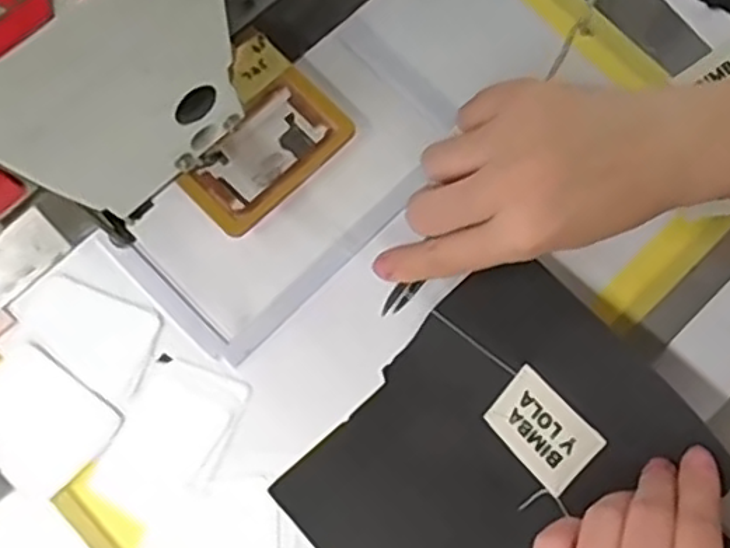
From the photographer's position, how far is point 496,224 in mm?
307

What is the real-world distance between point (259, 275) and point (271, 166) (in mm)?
57

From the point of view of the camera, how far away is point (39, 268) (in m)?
0.421

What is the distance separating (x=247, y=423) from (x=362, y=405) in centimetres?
5.4

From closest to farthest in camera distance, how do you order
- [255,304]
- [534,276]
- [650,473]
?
[650,473] < [534,276] < [255,304]

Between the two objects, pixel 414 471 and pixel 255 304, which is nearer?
pixel 414 471

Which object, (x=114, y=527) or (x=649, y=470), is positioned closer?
(x=649, y=470)

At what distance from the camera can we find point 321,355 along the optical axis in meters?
0.386

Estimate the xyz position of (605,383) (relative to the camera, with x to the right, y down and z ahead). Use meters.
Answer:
(0.104, 0.047, 0.322)

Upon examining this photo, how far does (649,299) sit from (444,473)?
130mm

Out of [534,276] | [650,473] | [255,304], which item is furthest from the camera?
[255,304]

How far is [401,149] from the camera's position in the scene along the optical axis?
40.2cm

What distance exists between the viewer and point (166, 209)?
0.414m

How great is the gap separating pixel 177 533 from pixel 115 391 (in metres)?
0.073

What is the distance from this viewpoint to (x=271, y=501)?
371 millimetres

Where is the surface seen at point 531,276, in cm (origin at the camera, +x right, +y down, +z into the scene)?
(7.7, 0.1, 34.8)

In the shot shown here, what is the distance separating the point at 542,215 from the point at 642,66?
0.150 meters

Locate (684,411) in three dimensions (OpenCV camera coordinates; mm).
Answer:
(131, 56, 300)

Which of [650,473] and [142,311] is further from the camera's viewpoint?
[142,311]

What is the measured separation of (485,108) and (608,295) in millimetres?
116

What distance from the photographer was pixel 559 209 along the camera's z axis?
0.985 ft

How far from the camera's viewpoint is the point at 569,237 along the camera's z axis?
30.3 cm

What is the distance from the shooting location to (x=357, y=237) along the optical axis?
1.288 ft
